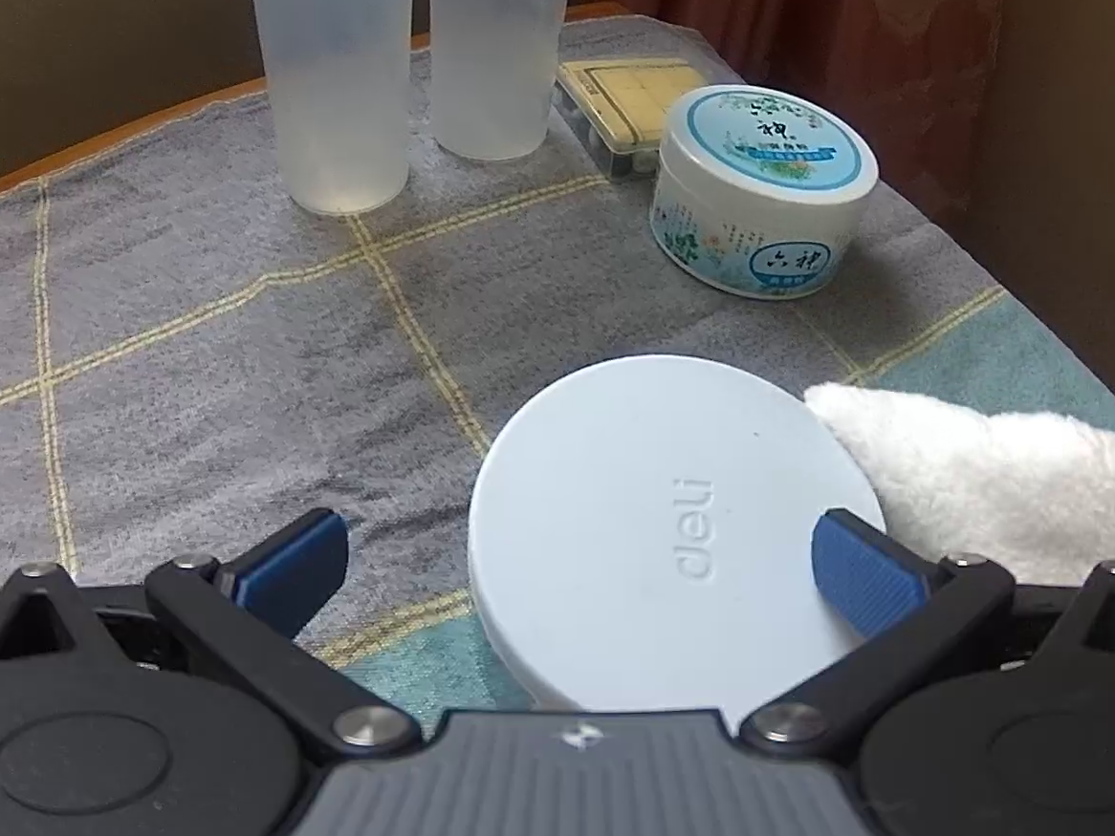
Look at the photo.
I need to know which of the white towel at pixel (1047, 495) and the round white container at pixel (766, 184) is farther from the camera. round white container
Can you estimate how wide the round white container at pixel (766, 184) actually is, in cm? 9.0
